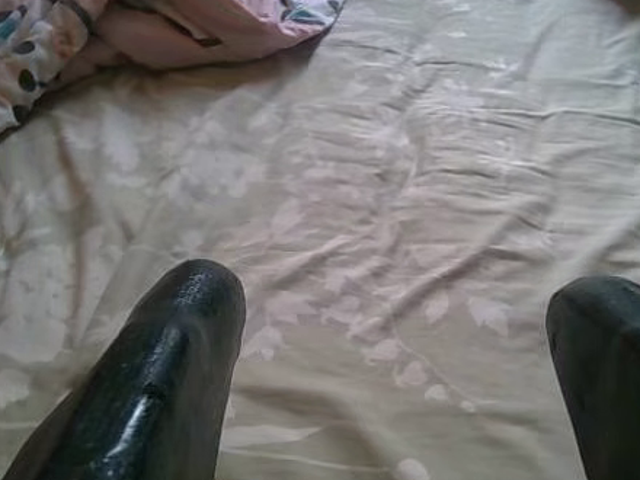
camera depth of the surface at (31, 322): 43.9 centimetres
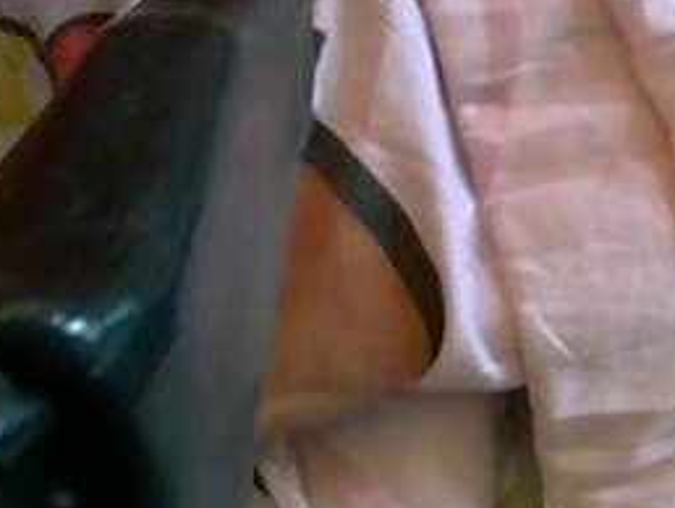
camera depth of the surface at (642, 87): 26.9 centimetres
